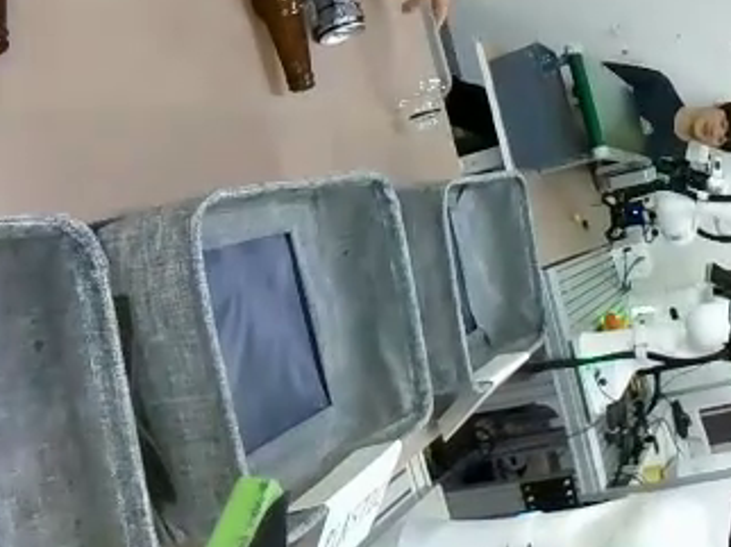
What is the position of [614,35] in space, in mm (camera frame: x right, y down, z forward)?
(1104, -1089, 3500)

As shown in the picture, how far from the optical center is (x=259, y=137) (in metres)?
0.734

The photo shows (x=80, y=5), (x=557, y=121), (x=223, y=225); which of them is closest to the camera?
(x=80, y=5)

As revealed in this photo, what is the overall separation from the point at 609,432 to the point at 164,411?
1.857m

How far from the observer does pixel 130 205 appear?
0.570m

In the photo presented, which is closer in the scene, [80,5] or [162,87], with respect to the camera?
[80,5]

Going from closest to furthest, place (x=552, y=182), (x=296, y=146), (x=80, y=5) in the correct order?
(x=80, y=5) < (x=296, y=146) < (x=552, y=182)

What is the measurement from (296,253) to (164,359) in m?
0.254

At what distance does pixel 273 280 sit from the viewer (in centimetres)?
68.8

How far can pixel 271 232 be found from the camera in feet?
2.279

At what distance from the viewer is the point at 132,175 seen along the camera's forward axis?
577mm

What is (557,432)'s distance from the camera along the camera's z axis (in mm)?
2182

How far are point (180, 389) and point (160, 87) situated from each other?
0.863 feet

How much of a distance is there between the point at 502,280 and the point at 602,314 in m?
1.381

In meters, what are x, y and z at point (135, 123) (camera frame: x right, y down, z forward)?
(-0.172, -0.110, 0.589)

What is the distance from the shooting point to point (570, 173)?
247.0 centimetres

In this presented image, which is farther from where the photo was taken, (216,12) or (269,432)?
(216,12)

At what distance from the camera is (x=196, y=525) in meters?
0.499

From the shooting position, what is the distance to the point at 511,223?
3.442 feet

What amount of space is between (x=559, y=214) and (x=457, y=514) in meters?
0.868

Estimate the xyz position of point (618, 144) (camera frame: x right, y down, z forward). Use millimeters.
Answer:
(674, -352, 2121)

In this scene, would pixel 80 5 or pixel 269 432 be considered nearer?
pixel 80 5

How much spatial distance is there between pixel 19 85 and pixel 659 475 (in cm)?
210.5
